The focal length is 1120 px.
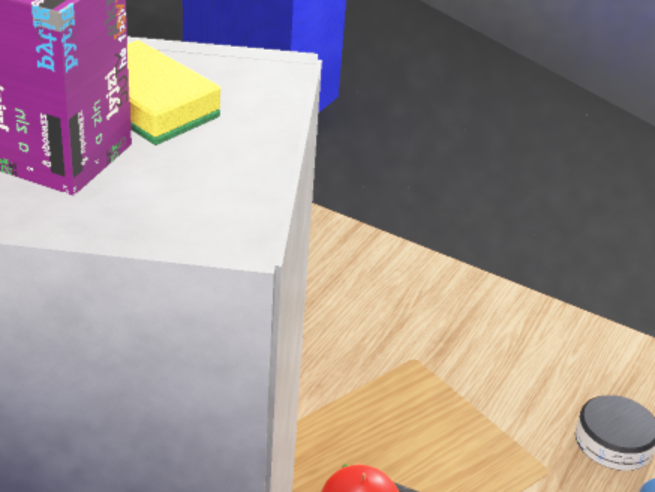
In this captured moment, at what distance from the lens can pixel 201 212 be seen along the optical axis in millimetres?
669

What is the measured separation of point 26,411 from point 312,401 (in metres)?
0.594

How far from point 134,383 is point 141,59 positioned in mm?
227

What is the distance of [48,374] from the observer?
2.268ft

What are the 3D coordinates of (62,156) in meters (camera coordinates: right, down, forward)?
(-0.158, -0.053, 0.658)

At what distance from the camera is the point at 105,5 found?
25.21 inches

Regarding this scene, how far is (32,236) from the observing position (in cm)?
63.9

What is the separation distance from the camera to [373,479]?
109.6 centimetres

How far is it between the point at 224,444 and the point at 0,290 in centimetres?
17.3

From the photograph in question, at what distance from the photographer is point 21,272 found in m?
0.643

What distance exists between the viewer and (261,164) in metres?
0.715

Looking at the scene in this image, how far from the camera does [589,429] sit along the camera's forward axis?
1.226 m

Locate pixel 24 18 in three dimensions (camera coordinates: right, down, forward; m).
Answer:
(-0.168, -0.126, 0.611)

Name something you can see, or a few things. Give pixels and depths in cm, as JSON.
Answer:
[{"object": "can", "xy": [618, 432], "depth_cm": 122.4}, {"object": "box", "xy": [44, 66], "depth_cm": 62.4}]
